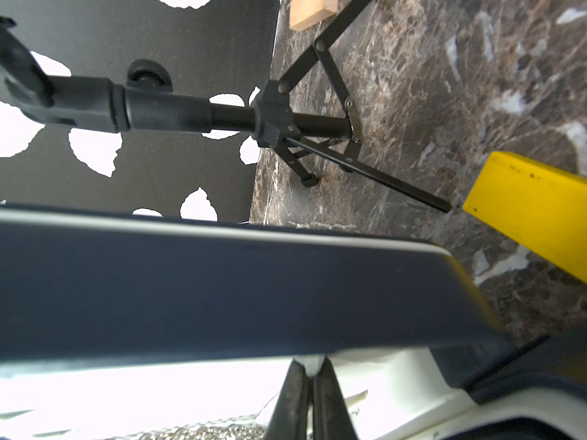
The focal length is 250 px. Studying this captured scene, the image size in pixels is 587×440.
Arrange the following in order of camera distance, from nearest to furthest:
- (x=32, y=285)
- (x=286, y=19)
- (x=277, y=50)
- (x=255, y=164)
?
(x=32, y=285) < (x=286, y=19) < (x=277, y=50) < (x=255, y=164)

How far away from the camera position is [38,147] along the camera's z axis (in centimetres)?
37.4

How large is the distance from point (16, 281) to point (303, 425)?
0.069 metres

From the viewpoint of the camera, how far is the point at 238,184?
0.532 m

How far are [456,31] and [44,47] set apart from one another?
16.74 inches

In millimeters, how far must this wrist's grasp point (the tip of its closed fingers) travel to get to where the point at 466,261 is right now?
105

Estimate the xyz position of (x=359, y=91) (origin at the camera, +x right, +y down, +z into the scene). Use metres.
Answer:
(0.055, -0.099, 0.204)

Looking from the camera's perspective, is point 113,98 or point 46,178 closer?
point 113,98

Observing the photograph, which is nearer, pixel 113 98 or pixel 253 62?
pixel 113 98

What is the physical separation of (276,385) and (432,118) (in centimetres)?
16.0

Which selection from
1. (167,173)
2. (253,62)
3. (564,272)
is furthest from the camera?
(167,173)

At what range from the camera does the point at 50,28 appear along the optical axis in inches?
11.76

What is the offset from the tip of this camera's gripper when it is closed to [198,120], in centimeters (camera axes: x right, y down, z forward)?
(-5.7, -10.3, 4.3)

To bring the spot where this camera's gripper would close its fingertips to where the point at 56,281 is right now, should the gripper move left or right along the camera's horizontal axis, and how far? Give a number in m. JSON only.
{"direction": "left", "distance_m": 0.053}

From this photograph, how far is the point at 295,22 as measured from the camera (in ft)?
0.872

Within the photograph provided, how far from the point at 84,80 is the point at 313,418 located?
15.1 centimetres

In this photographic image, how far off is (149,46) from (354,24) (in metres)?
0.275

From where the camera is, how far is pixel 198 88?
38.8 cm

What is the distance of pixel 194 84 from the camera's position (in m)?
0.382

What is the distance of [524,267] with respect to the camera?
0.109 meters

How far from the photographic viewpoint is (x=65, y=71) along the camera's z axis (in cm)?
32.9

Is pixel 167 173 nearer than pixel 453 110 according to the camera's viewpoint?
No

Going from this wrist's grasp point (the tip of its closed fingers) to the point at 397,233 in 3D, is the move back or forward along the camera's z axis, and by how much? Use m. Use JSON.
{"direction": "forward", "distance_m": 0.084}

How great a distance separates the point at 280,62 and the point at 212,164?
21.9cm

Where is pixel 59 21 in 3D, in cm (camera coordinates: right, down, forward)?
(-26.0, -20.7, 29.7)

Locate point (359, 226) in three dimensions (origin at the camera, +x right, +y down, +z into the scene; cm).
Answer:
(6.0, 0.6, 21.6)

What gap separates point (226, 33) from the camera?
0.349 metres
